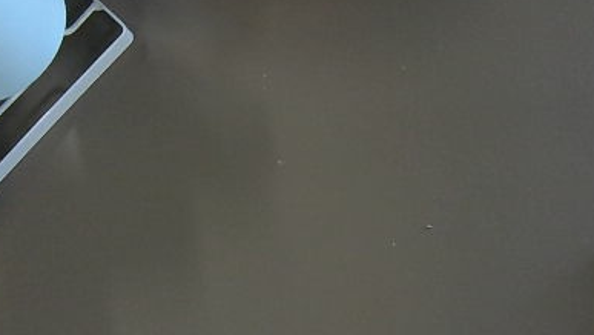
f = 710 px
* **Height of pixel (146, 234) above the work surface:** 0.0 cm
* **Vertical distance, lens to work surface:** 40.1 cm
